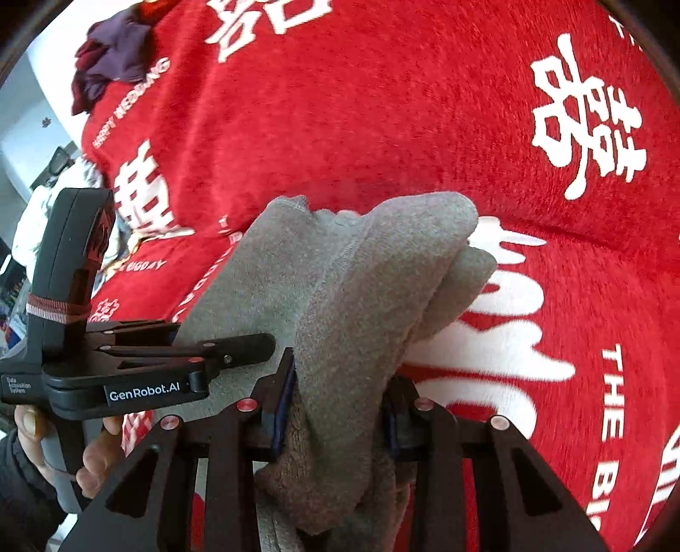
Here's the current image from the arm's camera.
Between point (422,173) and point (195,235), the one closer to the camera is point (422,173).
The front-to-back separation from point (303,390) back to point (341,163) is 19.7 cm.
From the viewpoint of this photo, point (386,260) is 9.3 cm away.
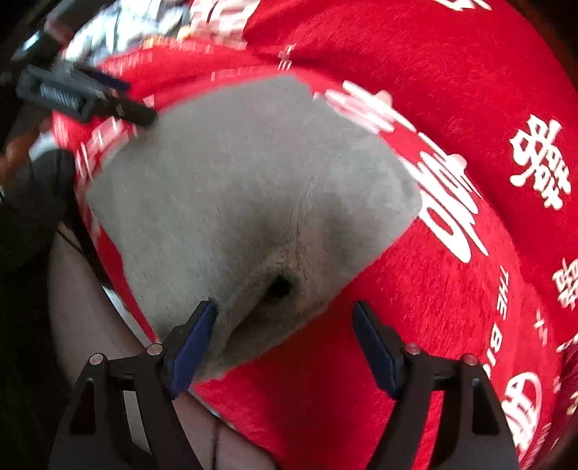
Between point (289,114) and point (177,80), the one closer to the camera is point (289,114).
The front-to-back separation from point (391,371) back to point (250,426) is 6.0 cm.
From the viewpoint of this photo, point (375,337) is 8.3 cm away.
